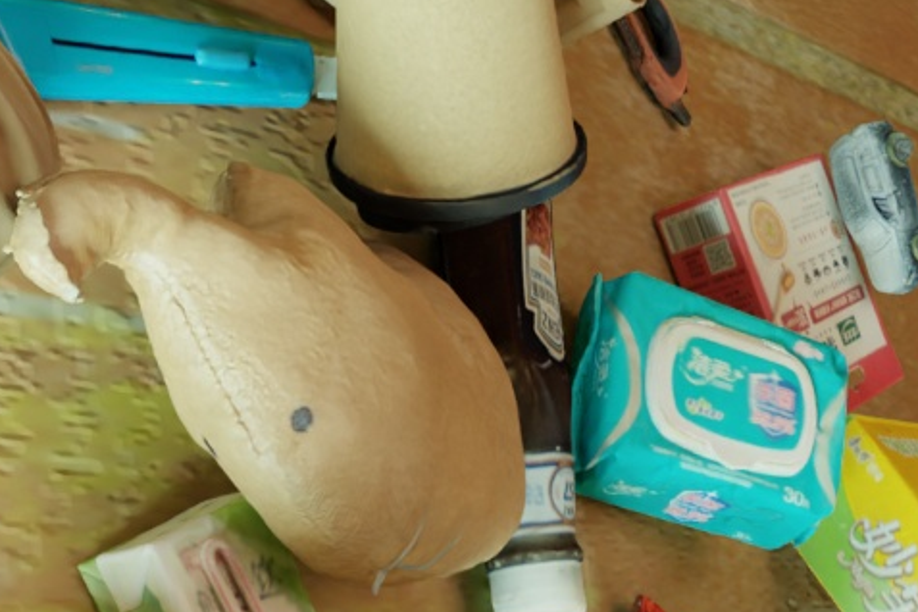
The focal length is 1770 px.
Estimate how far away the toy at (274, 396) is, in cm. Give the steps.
Endpoints: (83, 169), (471, 567)
Physical span: about 17.3 cm
Apparent span = sqrt((471 - 83)^2 + (567 - 169)^2) = 556 px
Distance = focal length * physical span / apparent span = 1770 * 17.3 / 556 = 55.1 cm
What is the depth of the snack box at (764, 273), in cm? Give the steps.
Endpoints: (763, 173), (852, 408)
Physical span: about 12.6 cm
Apparent span = sqrt((852 - 763)^2 + (408 - 173)^2) = 251 px
Distance = focal length * physical span / apparent span = 1770 * 12.6 / 251 = 88.9 cm
